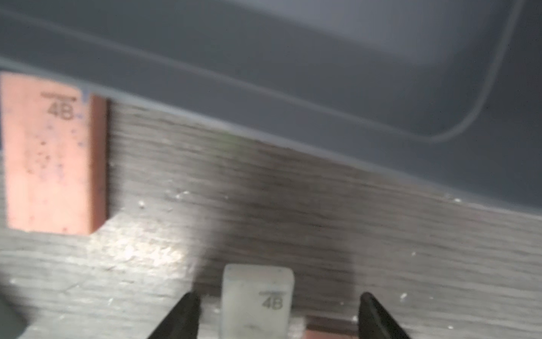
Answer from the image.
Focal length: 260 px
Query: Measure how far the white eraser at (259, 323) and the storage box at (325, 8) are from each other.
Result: 10.3 cm
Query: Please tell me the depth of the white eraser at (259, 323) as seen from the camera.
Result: 9.6 cm
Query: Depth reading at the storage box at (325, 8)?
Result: 7.7 cm
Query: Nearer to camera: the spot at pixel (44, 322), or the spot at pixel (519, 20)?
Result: the spot at pixel (519, 20)
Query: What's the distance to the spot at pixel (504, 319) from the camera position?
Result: 10.4 cm
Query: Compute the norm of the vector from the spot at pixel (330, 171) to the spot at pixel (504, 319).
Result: 9.7 cm
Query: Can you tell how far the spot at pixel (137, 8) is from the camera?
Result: 7.7 cm
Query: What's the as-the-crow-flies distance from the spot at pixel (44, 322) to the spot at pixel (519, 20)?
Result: 19.5 cm
